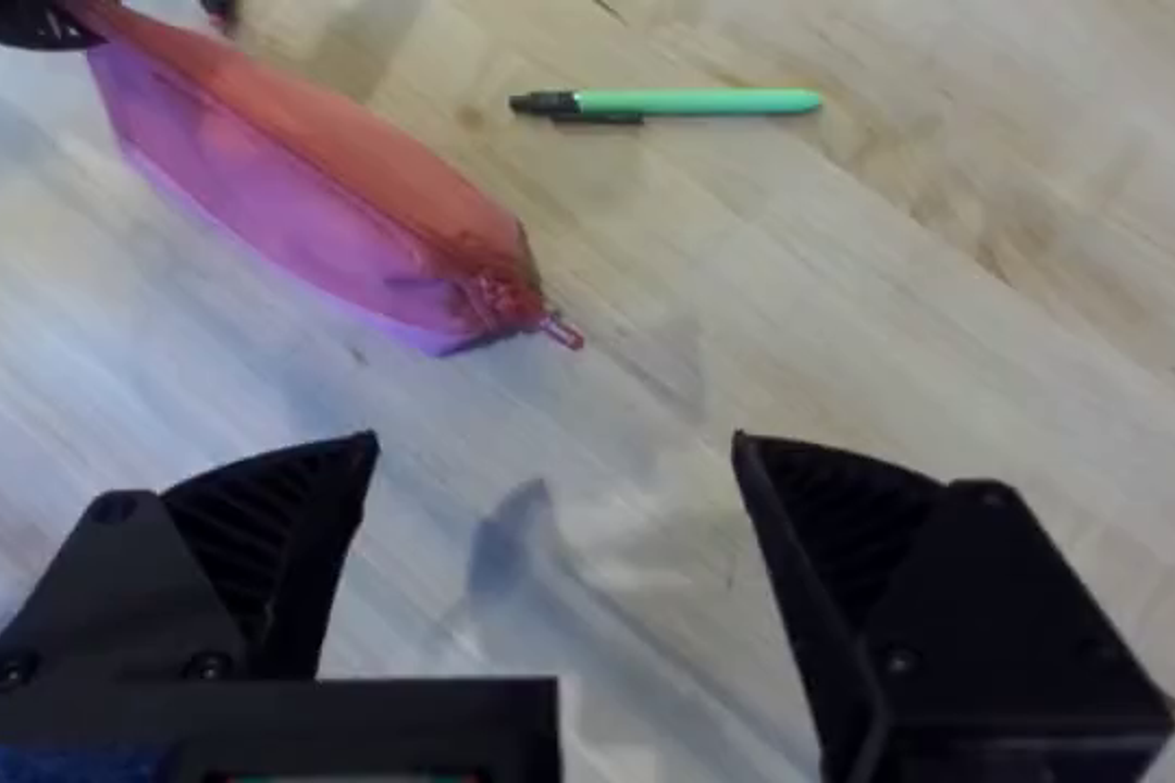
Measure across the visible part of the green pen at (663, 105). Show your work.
Real size ≈ 14.4 cm
Endpoints: (514, 108), (819, 103)
Size in the image = sqrt((819 - 514)^2 + (108 - 103)^2) = 305 px
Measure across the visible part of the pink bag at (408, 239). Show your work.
Real size ≈ 24.3 cm
Endpoints: (95, 50), (579, 342)
Size in the image = sqrt((579 - 95)^2 + (342 - 50)^2) = 565 px
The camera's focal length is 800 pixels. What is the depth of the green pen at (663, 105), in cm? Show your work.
Distance from the camera = focal length * real size / size in the image = 800 * 14.4 / 305 = 37.8 cm
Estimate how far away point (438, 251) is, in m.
0.311
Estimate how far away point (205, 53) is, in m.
0.325
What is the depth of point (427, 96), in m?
0.400
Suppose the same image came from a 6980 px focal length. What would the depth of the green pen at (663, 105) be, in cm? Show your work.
Distance from the camera = focal length * real size / size in the image = 6980 * 14.4 / 305 = 329.5 cm
